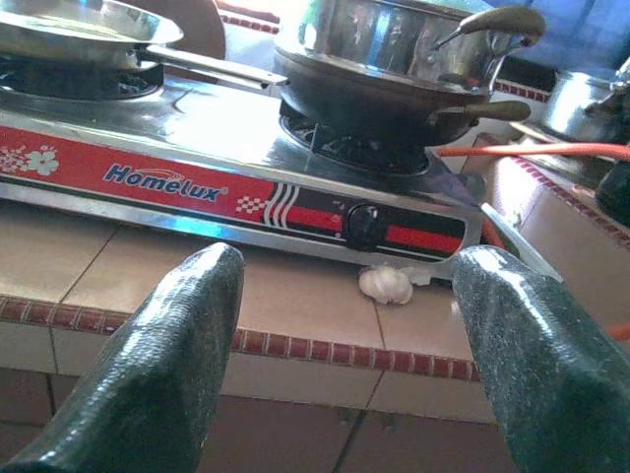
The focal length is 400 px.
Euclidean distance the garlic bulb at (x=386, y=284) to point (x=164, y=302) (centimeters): 35
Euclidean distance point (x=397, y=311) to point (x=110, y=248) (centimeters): 29
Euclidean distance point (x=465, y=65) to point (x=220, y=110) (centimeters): 31
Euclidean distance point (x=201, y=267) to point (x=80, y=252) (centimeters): 35
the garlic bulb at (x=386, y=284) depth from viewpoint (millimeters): 399
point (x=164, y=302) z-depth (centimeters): 7
